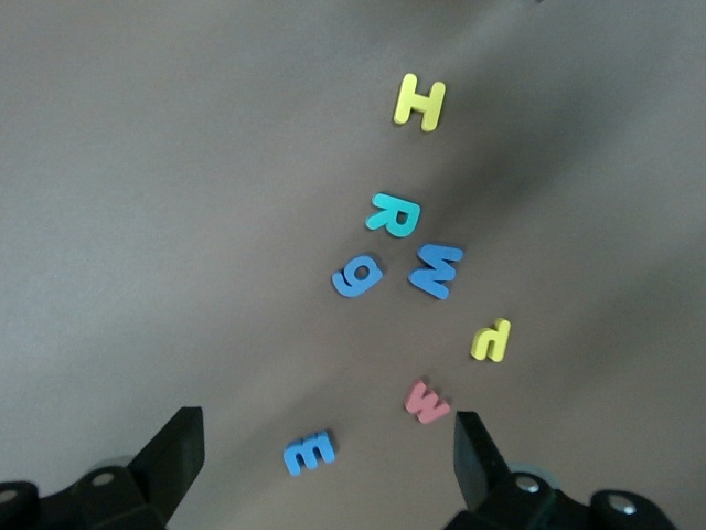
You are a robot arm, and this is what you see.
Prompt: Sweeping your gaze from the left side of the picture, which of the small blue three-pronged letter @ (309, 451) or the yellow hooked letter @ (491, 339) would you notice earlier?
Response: the small blue three-pronged letter

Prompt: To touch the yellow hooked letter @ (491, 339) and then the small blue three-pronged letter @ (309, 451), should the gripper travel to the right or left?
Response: left

